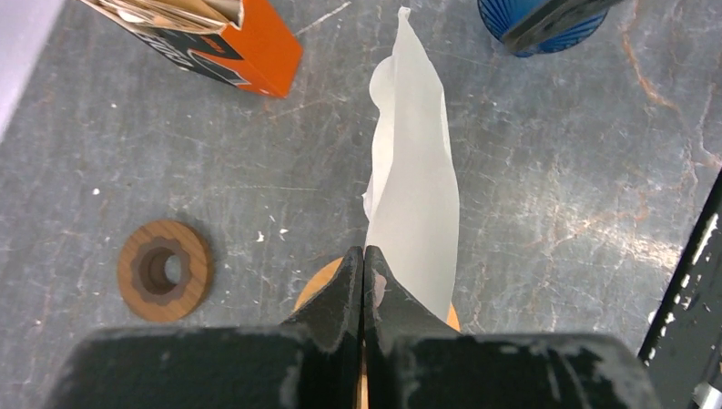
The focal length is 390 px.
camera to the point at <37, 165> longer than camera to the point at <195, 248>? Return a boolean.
True
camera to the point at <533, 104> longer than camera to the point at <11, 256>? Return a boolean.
False
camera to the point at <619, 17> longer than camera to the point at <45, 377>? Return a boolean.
False
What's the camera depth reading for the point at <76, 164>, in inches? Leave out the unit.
17.6
